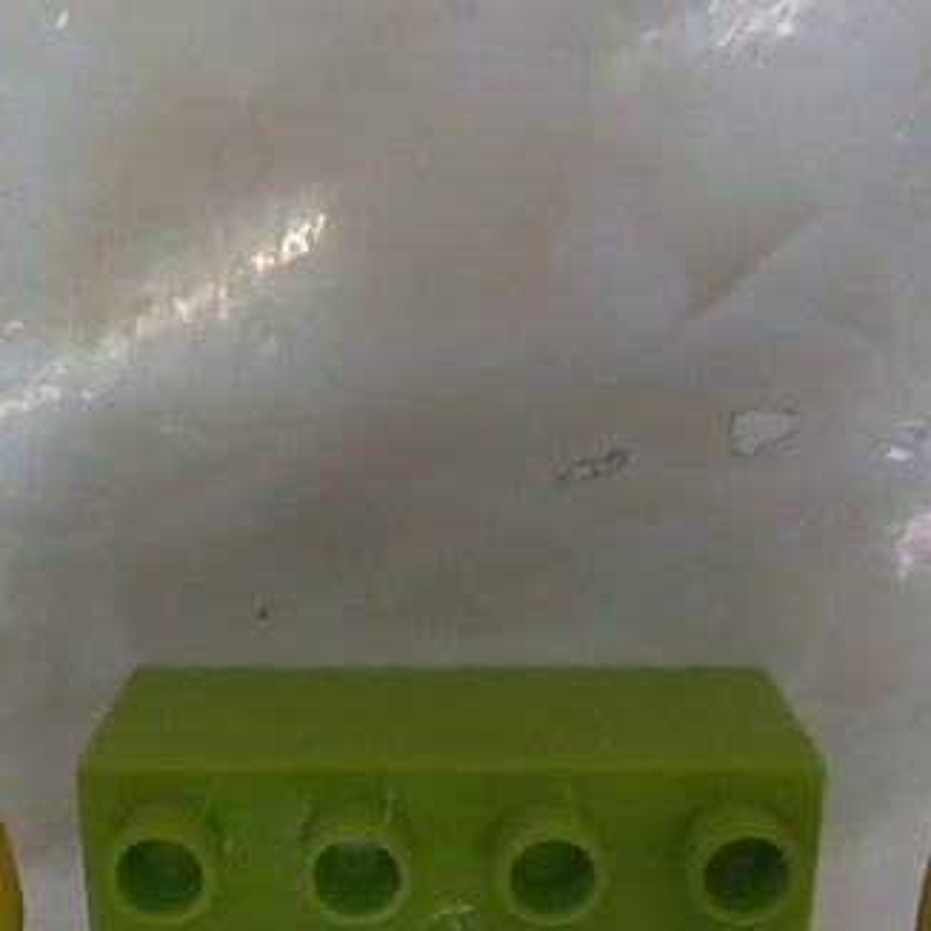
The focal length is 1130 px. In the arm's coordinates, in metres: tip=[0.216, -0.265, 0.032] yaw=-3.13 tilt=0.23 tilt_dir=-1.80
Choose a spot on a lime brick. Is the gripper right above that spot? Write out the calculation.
Lime brick: at (452, 758)
Where the gripper would land: (469, 860)
Gap right in the picture: about -0.002 m
Gap up in the picture: about 0.008 m
Picture right, in the arm's axes = (cos(yaw), sin(yaw)) = (cos(-3.13), sin(-3.13)) = (-1.000, -0.012)
Picture up, in the arm's axes = (-sin(yaw), cos(yaw)) = (0.012, -1.000)
Move = gap right * picture right + gap up * picture up = -0.002 * (-1.000, -0.012) + 0.008 * (0.012, -1.000) = (0.002, -0.008) m
Goal = tip + move = (0.216, -0.265) + (0.002, -0.008) = (0.218, -0.273) m
Distance to move = sqrt(0.002^2 + (-0.008)^2) = 0.008 m
Lined up (within 0.02 m)? 0.008 < 0.02, so yes
